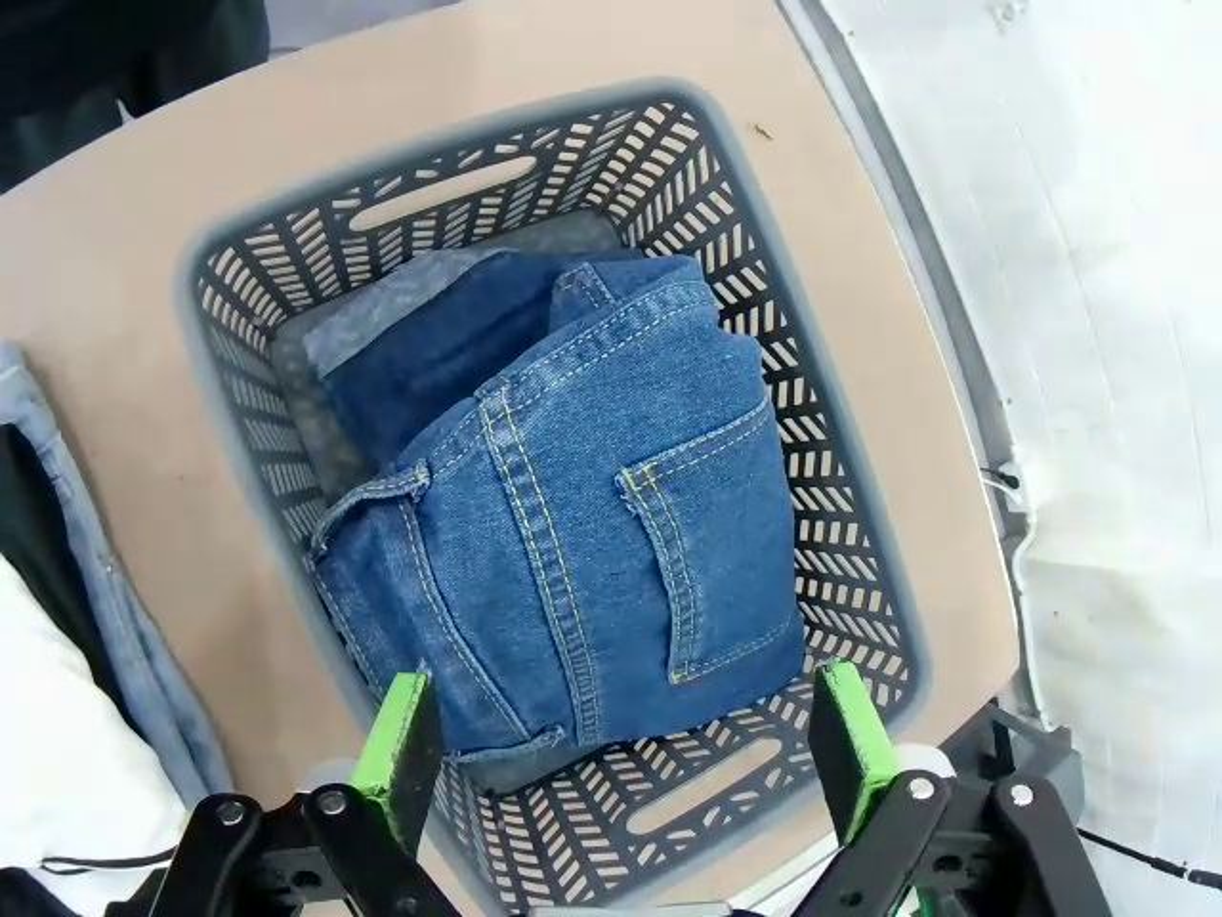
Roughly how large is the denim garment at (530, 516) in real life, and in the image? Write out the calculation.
Actual size ≈ 18.0 cm
Endpoints: (310, 558), (781, 469)
Size in pixels = √((781 - 310)² + (558 - 469)²) = 479 px
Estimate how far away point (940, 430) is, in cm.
45.1
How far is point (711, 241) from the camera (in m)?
0.302
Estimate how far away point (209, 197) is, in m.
0.309
